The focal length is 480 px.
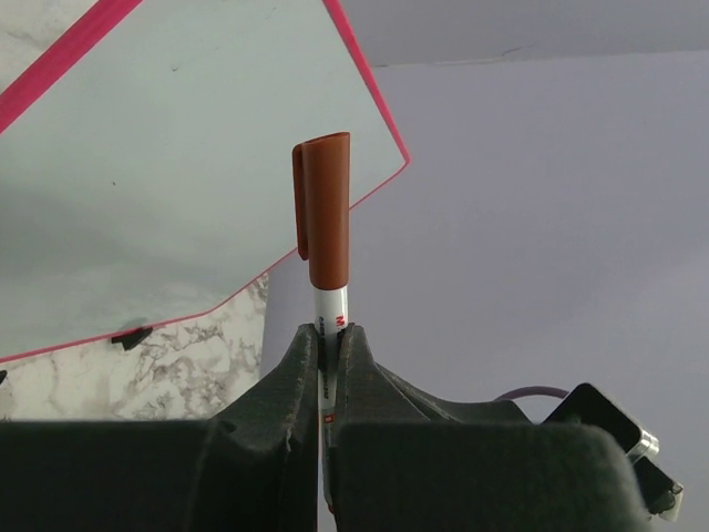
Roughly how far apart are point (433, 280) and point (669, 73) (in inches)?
20.03

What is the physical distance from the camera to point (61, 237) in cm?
22.4

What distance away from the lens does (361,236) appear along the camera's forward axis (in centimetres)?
86.0

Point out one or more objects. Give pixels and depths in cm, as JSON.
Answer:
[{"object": "white marker", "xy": [326, 210], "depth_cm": 12.2}]

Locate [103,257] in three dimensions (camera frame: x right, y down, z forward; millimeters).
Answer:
(-142, -5, 270)

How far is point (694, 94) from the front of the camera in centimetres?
75.6

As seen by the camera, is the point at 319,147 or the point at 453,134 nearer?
the point at 319,147

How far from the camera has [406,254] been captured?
33.04 inches

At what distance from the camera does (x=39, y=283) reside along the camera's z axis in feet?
0.815

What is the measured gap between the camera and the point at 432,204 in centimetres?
84.6

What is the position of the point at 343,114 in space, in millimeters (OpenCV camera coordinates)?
(-6, -94, 300)

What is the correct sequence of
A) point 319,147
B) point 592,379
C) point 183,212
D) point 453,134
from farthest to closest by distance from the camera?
point 453,134 > point 592,379 > point 183,212 > point 319,147

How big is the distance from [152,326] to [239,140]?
0.286m

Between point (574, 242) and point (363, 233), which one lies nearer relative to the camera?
point (574, 242)

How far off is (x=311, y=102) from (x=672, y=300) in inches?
27.34

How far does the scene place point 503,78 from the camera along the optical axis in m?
0.855

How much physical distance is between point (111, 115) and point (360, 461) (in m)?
0.179

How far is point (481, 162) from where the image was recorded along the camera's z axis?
0.839 meters
